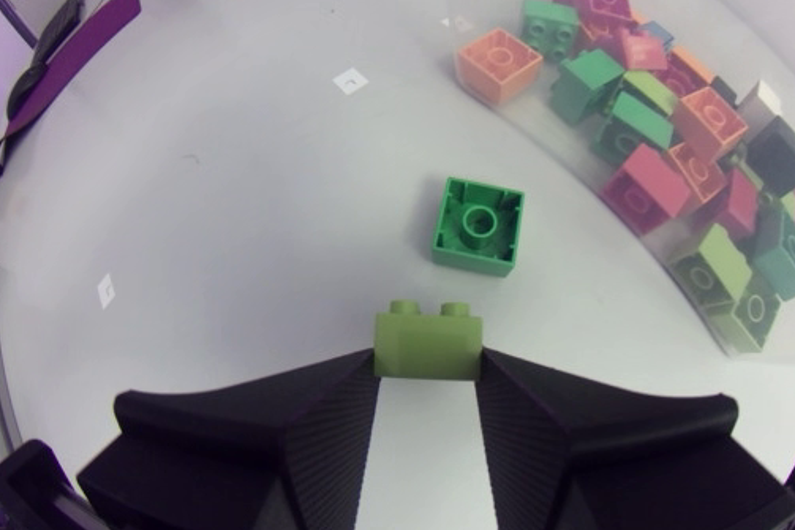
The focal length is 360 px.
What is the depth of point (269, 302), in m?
0.151
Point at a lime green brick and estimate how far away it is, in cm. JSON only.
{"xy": [430, 345], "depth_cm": 10.2}
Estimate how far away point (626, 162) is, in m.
0.127
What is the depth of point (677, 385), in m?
0.136
